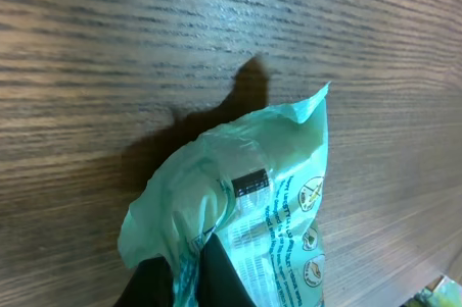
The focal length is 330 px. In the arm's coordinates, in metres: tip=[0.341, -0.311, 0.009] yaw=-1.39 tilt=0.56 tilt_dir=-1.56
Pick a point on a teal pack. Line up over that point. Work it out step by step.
Teal pack: pixel (235, 188)
Spot straight below the gripper: (152, 208)
Offset right in the picture ≈ 0.014 m
Offset up in the picture ≈ 0.020 m
Picture right, in the arm's axes = (cos(yaw), sin(yaw)) = (cos(-1.39), sin(-1.39)) = (0.180, -0.984)
Picture up, in the arm's axes = (-sin(yaw), cos(yaw)) = (0.984, 0.180)
Move = offset right × picture right + offset up × picture up = 0.014 × (0.180, -0.984) + 0.020 × (0.984, 0.180) = (0.022, -0.010) m
Goal = tip + move = (0.341, -0.311) + (0.022, -0.010) = (0.363, -0.321) m
Length of the move = √(0.022² + (-0.010)²) = 0.024 m
Already lined up (within 0.02 m)? 0.024 ≥ 0.02, so no
